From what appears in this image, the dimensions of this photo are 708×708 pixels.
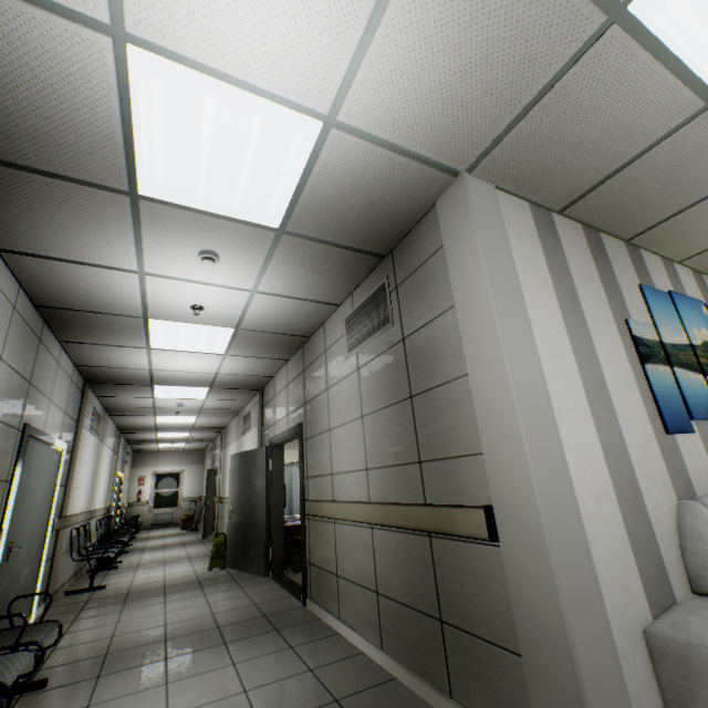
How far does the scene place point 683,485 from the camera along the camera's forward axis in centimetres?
240

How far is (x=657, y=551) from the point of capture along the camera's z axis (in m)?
2.05

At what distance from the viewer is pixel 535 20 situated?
1.62 meters

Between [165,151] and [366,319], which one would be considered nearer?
[165,151]

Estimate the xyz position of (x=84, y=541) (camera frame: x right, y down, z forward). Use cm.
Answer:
(-515, 359, 677)

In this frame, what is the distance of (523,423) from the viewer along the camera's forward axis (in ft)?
6.08

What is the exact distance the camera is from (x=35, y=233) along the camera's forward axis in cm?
265

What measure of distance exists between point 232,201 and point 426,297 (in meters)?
1.56

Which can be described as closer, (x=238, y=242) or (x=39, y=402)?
(x=238, y=242)

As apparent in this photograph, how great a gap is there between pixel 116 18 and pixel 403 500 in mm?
3162

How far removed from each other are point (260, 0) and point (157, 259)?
7.03ft

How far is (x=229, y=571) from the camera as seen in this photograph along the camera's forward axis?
250 inches

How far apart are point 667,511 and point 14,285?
535cm

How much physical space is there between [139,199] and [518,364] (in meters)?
2.67

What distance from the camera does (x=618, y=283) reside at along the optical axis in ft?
9.83

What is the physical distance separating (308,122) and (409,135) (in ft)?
1.98

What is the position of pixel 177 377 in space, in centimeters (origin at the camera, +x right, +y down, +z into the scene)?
(-309, 42, 621)

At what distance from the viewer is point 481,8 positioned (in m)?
1.56

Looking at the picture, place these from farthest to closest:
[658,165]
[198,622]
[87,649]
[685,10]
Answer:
[198,622], [87,649], [658,165], [685,10]

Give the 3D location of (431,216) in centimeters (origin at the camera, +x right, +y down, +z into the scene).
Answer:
(60, -106, 272)

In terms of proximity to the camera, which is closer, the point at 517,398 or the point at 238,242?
the point at 517,398

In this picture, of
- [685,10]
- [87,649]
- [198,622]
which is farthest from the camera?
[198,622]

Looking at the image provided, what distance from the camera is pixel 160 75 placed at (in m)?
1.71
